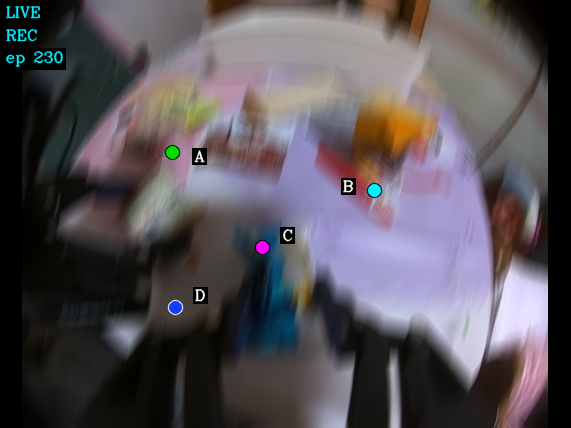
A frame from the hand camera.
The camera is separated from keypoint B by 14.5 centimeters.
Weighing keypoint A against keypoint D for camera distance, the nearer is keypoint D.
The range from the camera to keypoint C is 10.4 centimeters.
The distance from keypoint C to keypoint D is 8.5 centimeters.
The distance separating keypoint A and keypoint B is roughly 19.8 centimeters.
